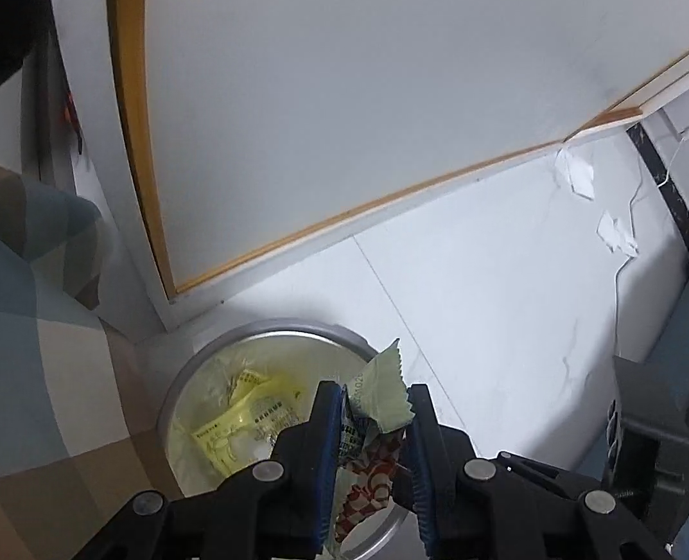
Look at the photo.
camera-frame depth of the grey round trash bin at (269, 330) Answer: 287 millimeters
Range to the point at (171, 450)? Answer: 233 millimeters
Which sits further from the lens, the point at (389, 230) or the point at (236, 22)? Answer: The point at (389, 230)
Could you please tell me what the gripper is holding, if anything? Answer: A crumpled, patterned wrapper
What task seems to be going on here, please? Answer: Throwing away litter
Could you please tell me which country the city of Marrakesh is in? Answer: Morocco
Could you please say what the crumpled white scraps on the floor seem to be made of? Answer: They seem to be made of thin paper or tissue.
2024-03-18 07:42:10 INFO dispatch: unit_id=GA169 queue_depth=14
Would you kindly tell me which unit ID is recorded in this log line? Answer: GA169
